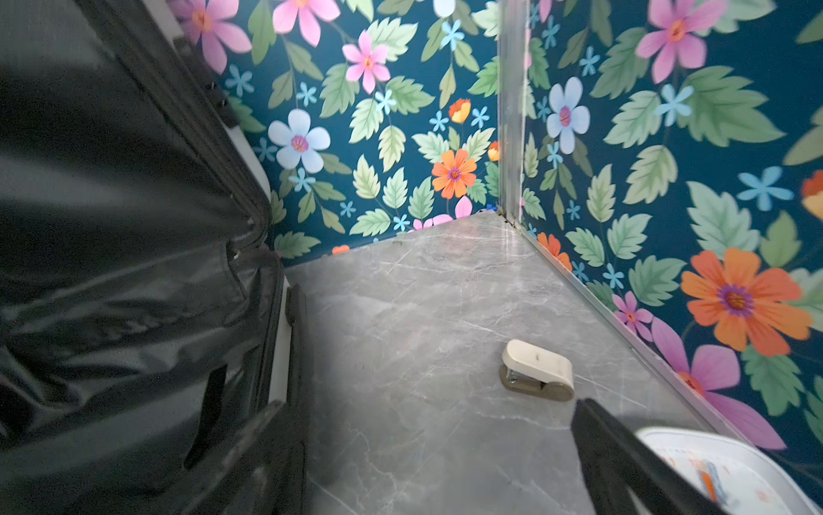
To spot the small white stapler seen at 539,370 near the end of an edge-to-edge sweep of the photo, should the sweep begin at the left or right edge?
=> Left.
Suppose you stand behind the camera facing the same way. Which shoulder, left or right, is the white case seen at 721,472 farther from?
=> Left.
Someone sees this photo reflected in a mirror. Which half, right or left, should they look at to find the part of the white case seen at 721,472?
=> Left.
